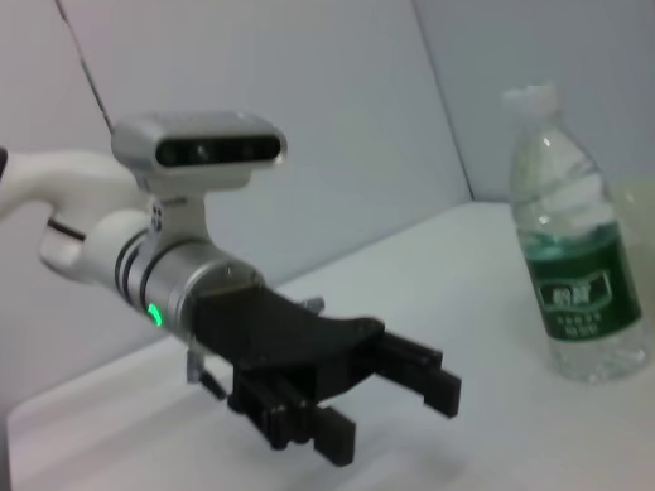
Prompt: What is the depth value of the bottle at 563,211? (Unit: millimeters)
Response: about 436mm

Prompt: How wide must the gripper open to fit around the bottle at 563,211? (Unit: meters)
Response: about 0.057m

